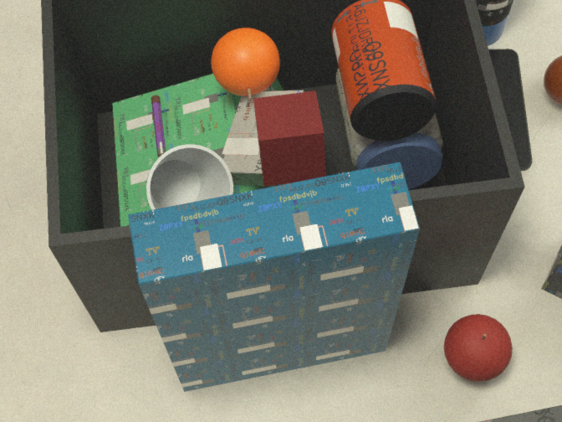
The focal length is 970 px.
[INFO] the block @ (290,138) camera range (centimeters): 81
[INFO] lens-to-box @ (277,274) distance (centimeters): 70
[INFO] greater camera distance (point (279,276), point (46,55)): point (46,55)
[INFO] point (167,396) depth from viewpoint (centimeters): 93
